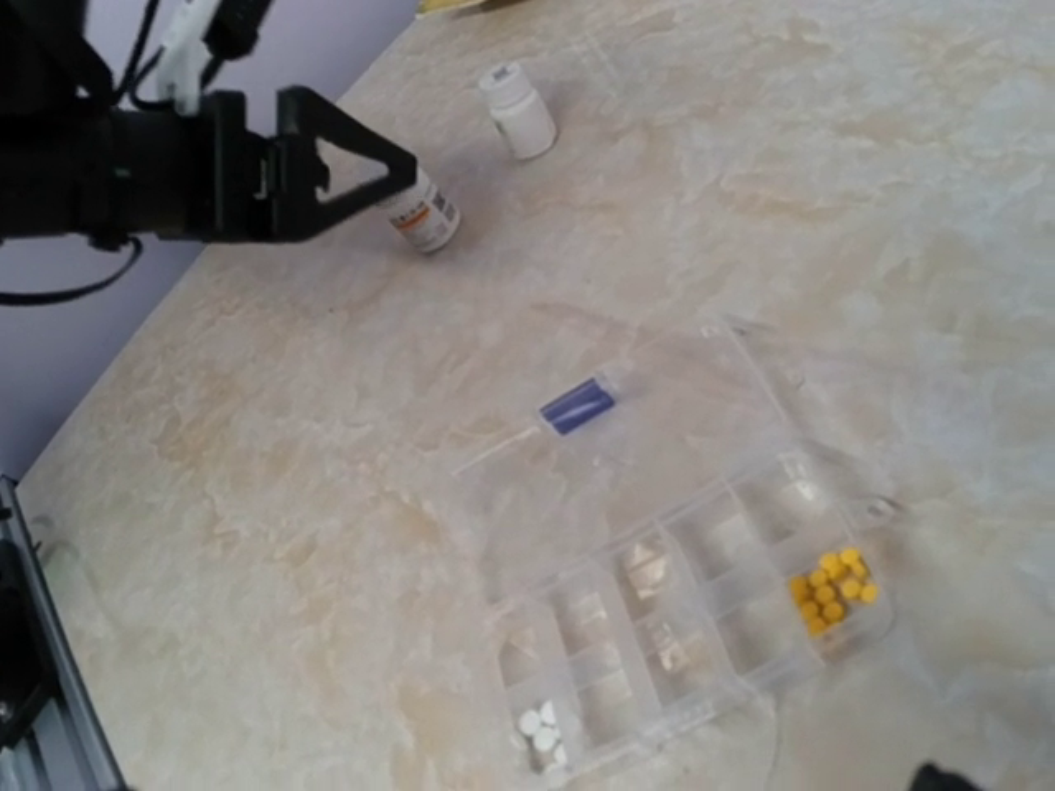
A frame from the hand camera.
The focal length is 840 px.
Q: Measure the white bottle @ 521,116 for me, longest side. Give it in centimeters. Just the number.
A: 5.4
